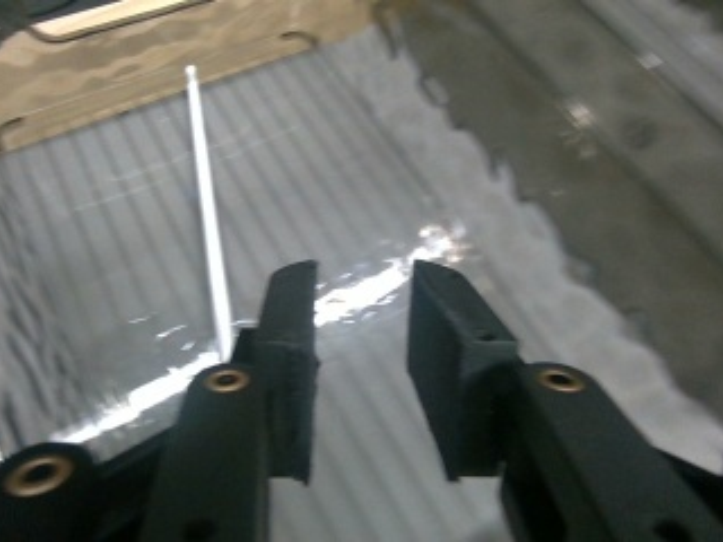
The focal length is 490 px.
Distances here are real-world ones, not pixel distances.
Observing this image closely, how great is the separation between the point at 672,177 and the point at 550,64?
0.181 ft

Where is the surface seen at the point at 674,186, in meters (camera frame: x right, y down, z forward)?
(0.095, -0.026, 0.158)

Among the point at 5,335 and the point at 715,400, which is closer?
the point at 5,335

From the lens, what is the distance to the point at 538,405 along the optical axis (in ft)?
0.220

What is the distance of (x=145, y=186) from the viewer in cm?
18.7

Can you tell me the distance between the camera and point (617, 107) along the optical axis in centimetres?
16.1

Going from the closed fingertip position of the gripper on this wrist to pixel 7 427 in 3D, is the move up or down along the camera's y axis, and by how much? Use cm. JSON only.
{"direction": "down", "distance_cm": 2.1}

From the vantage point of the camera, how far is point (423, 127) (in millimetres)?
196

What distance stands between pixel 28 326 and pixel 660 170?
0.191m

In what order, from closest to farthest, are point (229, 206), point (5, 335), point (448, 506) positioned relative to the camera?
1. point (5, 335)
2. point (448, 506)
3. point (229, 206)

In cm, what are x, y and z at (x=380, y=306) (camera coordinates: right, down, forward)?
(0.6, 1.3, 18.2)

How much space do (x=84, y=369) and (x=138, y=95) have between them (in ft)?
0.389

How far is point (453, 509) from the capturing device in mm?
156

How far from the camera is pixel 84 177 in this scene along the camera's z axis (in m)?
0.184

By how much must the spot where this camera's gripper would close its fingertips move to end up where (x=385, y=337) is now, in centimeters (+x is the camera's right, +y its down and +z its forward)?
(0.9, 1.6, 6.3)

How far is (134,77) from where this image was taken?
199mm

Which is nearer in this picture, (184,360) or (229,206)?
(184,360)

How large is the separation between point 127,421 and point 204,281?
53mm

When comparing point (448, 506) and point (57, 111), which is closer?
point (448, 506)

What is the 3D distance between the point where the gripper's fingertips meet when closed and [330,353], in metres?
0.062

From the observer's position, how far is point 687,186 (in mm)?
154

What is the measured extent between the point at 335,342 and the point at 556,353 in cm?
7.9

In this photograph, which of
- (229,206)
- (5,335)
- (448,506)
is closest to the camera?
(5,335)

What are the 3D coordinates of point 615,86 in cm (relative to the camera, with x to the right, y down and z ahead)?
(7.8, -5.7, 15.8)

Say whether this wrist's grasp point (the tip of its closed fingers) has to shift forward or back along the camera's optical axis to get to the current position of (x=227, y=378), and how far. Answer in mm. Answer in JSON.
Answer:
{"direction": "back", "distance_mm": 44}

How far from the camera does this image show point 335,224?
19.3 centimetres

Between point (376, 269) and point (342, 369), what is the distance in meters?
0.041
